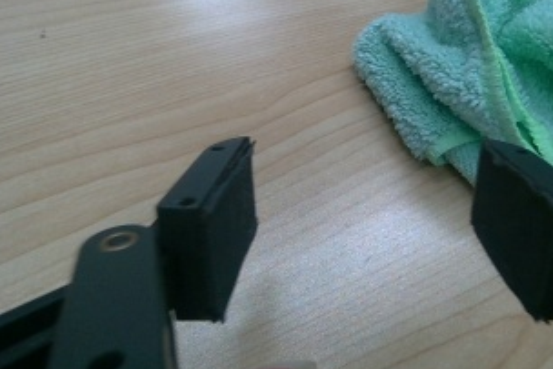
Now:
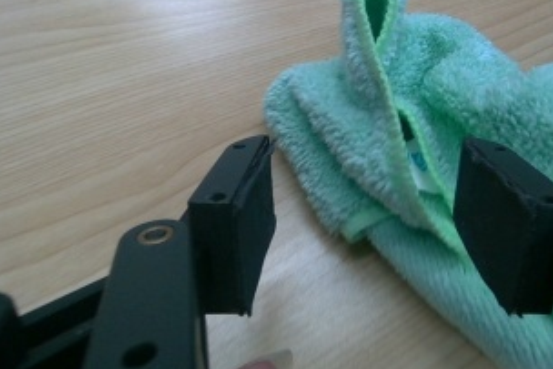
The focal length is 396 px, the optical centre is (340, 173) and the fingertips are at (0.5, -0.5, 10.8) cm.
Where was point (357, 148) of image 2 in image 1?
[452, 74]
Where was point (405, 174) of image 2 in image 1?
[499, 92]
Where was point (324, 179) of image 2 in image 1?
[414, 107]
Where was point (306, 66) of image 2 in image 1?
[397, 15]
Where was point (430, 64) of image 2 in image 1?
[509, 17]
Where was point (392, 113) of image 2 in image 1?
[489, 42]
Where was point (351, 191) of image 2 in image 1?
[440, 117]
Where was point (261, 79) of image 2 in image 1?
[346, 32]
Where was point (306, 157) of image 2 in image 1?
[397, 90]
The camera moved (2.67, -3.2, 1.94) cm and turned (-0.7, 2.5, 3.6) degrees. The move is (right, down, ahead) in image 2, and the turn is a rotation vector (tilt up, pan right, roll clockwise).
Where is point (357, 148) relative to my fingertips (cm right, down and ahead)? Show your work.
Match in image 1: (452, 74)
Lens distortion: small
With the camera's turn undone = (452, 74) rotated by (0.7, -2.5, -3.6) degrees = (427, 64)
Shift in y = 64 - 148 = -84 px
Pixels from centre = 64 - 173 = -109 px
Depth = (focal length * move down - pixels from centre * move ahead) / shift = (396 * (-3.2) - (-109) * 1.94) / (-84) = (-1267.2 - (-211.46)) / (-84) = -1055.74 / (-84) = 12.6 cm
Right of the camera = (x - centre x) * depth / focal length = (357 - 340) * 12.6 / 396 = 0.5 cm
Down from the camera = (y - centre y) * depth / focal length = (148 - 173) * 12.6 / 396 = -0.8 cm
Offset = (right, down, depth) - fingertips = (0.5, -0.8, 12.6) - (0.5, -0.5, 10.8) = (0.0, -0.3, 1.8) cm
Between the fingers? no
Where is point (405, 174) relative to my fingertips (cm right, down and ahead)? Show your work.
Match in image 1: (499, 92)
Lens distortion: small
With the camera's turn undone = (499, 92) rotated by (0.7, -2.5, -3.6) degrees = (474, 79)
Shift in y = 79 - 174 = -95 px
Pixels from centre = 79 - 173 = -94 px
Depth = (focal length * move down - pixels from centre * move ahead) / shift = (396 * (-3.2) - (-94) * 1.94) / (-95) = (-1267.2 - (-182.36)) / (-95) = -1084.84 / (-95) = 11.4 cm
Right of the camera = (x - centre x) * depth / focal length = (405 - 340) * 11.4 / 396 = 1.9 cm
Down from the camera = (y - centre y) * depth / focal length = (174 - 173) * 11.4 / 396 = 0.0 cm
Offset = (right, down, depth) - fingertips = (1.9, 0.0, 11.4) - (0.5, -0.5, 10.8) = (1.4, 0.5, 0.6) cm
Between the fingers? maybe
